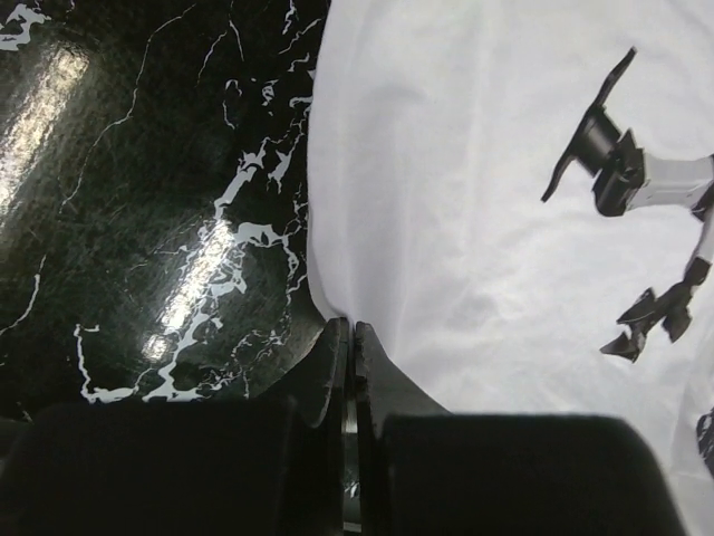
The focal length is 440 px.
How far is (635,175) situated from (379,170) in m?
0.237

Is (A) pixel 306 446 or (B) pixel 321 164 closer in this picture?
(A) pixel 306 446

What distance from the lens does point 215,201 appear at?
22.8 cm

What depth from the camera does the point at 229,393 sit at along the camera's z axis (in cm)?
27.4

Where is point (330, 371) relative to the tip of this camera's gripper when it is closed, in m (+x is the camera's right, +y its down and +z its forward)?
(-0.004, 0.002, -0.055)

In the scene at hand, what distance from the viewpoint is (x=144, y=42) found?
0.626 ft

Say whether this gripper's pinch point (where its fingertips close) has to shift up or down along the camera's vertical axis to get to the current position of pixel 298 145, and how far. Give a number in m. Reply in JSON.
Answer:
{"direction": "up", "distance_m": 0.088}

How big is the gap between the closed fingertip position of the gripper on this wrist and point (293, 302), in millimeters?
126

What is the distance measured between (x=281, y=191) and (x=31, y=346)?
0.491 feet

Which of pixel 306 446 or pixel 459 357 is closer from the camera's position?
pixel 306 446

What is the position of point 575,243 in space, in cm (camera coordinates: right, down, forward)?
(17.6, -2.3, 35.1)

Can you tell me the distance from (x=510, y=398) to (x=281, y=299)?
23.2cm

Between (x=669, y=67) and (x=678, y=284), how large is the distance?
21.8cm

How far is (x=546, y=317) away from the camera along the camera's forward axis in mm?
368

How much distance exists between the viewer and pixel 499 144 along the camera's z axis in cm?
28.3

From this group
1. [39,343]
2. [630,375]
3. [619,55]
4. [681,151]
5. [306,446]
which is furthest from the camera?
[630,375]

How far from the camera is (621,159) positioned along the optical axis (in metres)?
0.338

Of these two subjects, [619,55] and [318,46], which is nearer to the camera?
[318,46]

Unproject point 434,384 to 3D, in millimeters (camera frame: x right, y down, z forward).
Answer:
(58, 86, 334)

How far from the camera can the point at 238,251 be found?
24.3cm

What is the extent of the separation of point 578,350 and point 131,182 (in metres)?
0.387

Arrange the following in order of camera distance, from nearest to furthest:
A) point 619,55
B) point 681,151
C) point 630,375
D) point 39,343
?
point 39,343 → point 619,55 → point 681,151 → point 630,375

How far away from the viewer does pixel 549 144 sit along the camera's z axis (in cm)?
30.2

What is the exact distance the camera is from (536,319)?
36.2cm

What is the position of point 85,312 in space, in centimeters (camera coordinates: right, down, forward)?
(-14.1, 2.1, 22.2)

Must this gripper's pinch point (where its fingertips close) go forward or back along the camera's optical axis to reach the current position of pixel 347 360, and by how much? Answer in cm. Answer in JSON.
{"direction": "back", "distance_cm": 4.3}

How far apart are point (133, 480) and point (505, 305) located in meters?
0.336
